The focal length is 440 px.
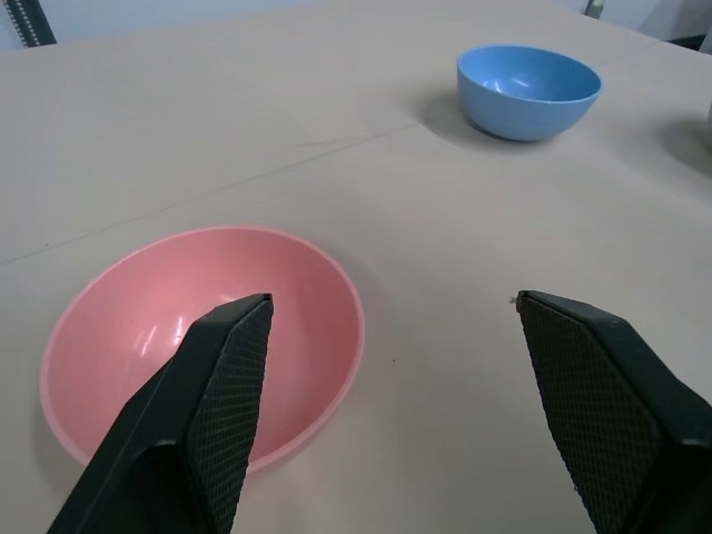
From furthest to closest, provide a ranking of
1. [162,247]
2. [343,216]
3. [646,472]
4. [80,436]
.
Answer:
[343,216]
[162,247]
[80,436]
[646,472]

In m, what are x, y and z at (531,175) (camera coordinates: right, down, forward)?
(0.152, -0.081, 0.380)

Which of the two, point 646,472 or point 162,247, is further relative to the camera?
point 162,247

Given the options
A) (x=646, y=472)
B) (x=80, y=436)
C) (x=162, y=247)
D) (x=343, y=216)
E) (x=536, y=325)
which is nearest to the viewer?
(x=646, y=472)

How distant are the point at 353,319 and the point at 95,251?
7.90 inches

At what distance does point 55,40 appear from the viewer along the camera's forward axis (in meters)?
0.669

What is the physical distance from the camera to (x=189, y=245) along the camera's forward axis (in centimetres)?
24.3

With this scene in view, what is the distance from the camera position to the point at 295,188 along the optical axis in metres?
0.356

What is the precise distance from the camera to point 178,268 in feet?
0.788

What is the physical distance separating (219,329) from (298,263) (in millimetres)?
168

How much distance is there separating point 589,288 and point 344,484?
0.200 m

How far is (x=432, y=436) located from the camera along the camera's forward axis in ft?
0.694

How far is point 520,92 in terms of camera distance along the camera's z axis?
0.458 meters

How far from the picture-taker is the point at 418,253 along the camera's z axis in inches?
11.98

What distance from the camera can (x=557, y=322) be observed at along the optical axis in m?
0.084

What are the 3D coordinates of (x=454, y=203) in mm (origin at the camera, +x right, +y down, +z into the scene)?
(77, -52, 348)

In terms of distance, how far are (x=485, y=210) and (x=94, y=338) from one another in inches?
10.82

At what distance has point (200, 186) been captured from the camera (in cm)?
35.5

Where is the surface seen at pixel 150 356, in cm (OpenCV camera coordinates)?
(-10.7, 4.6, 22.7)

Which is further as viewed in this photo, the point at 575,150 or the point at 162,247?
the point at 575,150

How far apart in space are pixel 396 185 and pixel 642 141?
26.4 centimetres

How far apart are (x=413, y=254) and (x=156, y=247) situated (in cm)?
16.2

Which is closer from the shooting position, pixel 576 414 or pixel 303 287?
pixel 576 414
